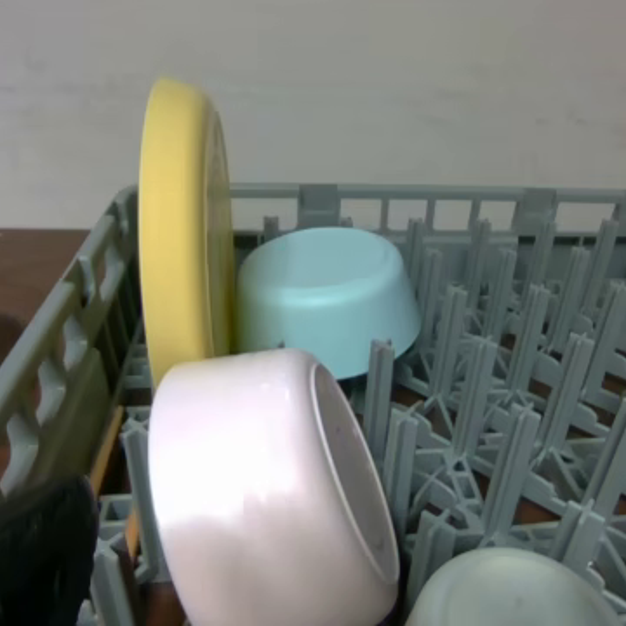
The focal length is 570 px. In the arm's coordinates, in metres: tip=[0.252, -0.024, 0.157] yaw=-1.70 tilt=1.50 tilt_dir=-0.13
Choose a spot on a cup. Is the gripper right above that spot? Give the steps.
Cup: at (510, 590)
Where the gripper would land: below the picture
Error right in the picture ≈ 0.042 m
Error up in the picture ≈ 0.029 m
Picture right, in the arm's axes = (cos(yaw), sin(yaw)) = (cos(-1.70), sin(-1.70)) = (-0.129, -0.992)
Picture up, in the arm's axes = (-sin(yaw), cos(yaw)) = (0.992, -0.129)
Move = error right · picture right + error up · picture up = 0.042 · (-0.129, -0.992) + 0.029 · (0.992, -0.129) = (0.023, -0.045) m
Goal = tip + move = (0.252, -0.024) + (0.023, -0.045) = (0.275, -0.069) m
Length of the move = √(0.023² + (-0.045)²) = 0.051 m
Lined up (within 0.02 m)? 0.051 ≥ 0.02, so no
